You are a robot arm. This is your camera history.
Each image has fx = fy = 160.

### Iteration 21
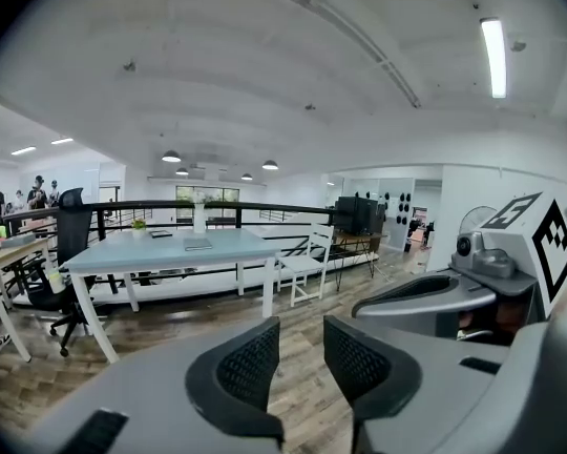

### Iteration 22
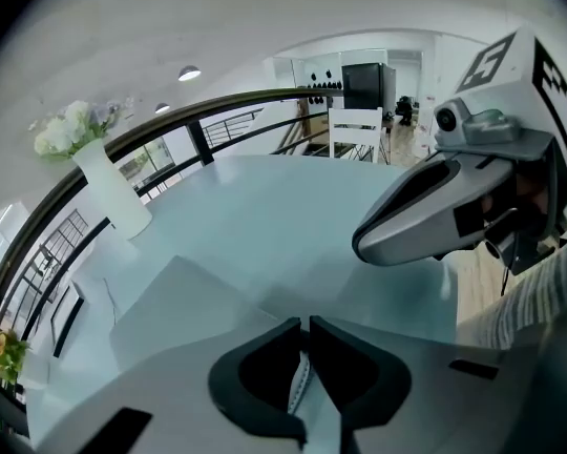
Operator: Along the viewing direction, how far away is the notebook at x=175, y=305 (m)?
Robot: Approx. 0.14 m
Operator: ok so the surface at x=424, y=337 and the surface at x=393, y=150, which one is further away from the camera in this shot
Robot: The surface at x=393, y=150
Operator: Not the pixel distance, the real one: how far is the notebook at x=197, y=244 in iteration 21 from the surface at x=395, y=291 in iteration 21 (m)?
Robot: Approx. 1.00 m
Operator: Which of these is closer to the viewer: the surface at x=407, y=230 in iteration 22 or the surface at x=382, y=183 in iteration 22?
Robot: The surface at x=407, y=230 in iteration 22
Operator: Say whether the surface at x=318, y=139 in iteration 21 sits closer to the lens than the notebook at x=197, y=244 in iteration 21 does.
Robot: No
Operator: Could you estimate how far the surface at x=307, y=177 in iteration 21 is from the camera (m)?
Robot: Approx. 5.55 m
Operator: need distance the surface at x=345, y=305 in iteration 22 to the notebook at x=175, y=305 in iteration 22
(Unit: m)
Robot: Approx. 0.17 m
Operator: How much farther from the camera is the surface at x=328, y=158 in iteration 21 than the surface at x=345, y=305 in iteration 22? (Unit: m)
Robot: 4.42 m
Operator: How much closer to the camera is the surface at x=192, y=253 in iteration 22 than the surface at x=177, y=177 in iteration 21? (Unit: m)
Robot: 5.91 m
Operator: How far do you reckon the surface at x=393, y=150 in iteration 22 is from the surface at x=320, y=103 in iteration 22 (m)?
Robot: Approx. 2.53 m
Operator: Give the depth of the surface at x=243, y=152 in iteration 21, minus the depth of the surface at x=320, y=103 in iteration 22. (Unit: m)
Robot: 2.35 m
